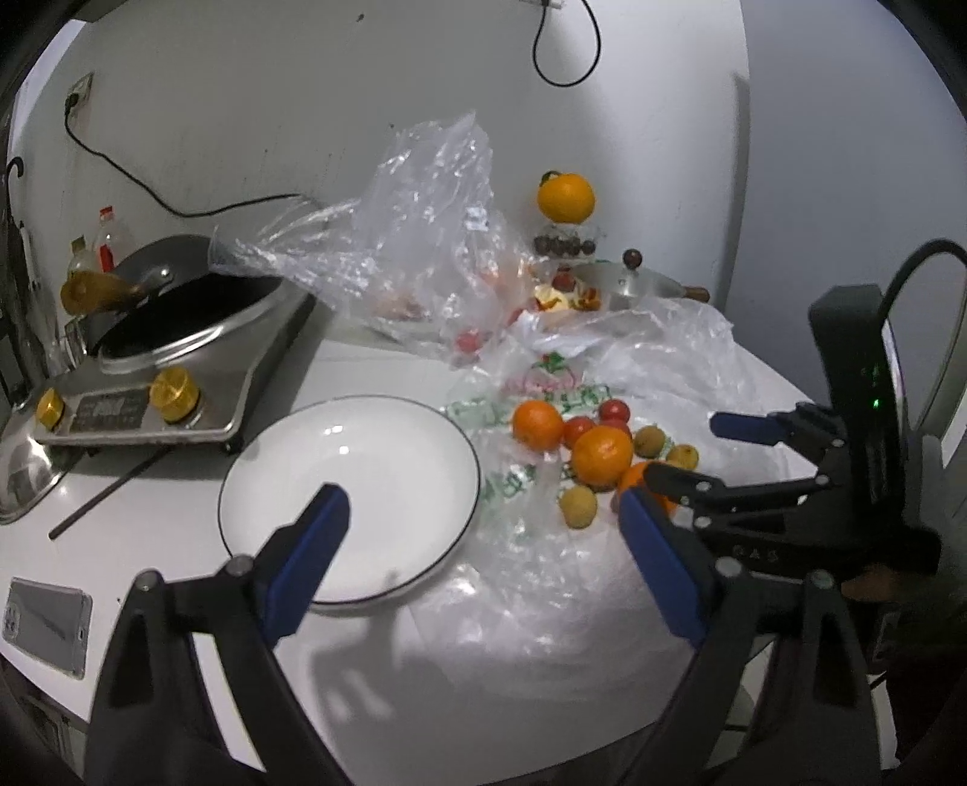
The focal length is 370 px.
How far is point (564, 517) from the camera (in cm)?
22.2
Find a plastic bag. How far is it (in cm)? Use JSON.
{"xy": [421, 257], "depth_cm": 36.4}
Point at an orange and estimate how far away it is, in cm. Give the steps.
Position in the image: (535, 424)
Edge pixels: (512, 418), (563, 432)
Span in pixels = sqrt((563 - 512)**2 + (432 - 418)**2) = 53 px
Actual span ~ 4.0 cm
Depth = focal length * actual span / span in pixels = 370 * 4.0 / 53 = 27.9 cm
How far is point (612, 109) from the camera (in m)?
0.555
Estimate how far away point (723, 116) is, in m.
0.581
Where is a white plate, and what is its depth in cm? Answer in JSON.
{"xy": [408, 470], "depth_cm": 25.7}
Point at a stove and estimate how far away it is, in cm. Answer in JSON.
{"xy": [179, 369], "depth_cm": 20.1}
